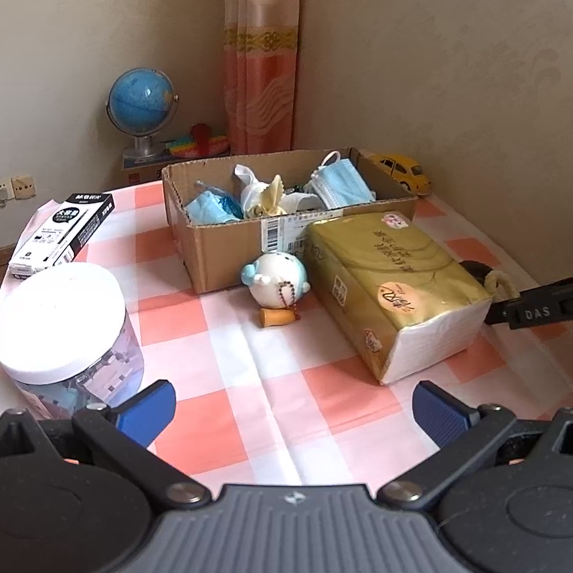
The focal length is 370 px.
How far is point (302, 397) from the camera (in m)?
0.25
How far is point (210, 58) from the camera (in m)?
1.04
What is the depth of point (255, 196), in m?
0.37
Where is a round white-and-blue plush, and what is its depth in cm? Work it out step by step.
Position in the image: (274, 286)
Edges: (253, 296), (302, 263)
Apparent size = √((302 - 253)² + (296 - 263)²) = 59 px
Physical size ≈ 4.6 cm
Distance = focal length × physical size / apparent size = 370 × 4.6 / 59 = 28.8 cm
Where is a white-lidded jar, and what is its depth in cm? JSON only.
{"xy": [60, 330], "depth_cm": 19.0}
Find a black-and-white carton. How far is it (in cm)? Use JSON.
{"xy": [63, 233], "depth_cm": 34.8}
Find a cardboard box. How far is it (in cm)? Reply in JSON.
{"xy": [219, 256], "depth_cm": 29.3}
